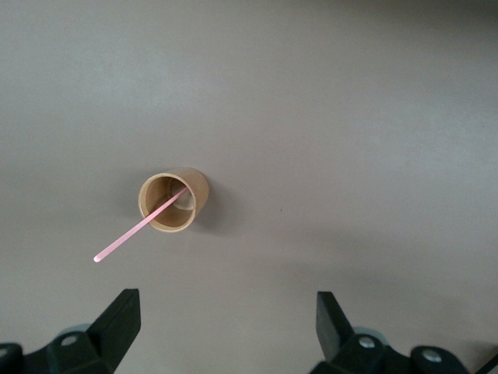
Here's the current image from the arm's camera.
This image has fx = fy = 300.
Operator: Looking at this image, if the gripper moves 6 inches forward, will the fingertips travel beyond the tan cup at pixel (161, 186)?
Robot: No
Operator: How far should the tan cup at pixel (161, 186) move left/right, up/down and forward/back, in the camera's frame, to reach where the pink chopstick at pixel (135, 229) is? A rough figure will do.
Robot: Left by 0 inches, down by 2 inches, back by 3 inches
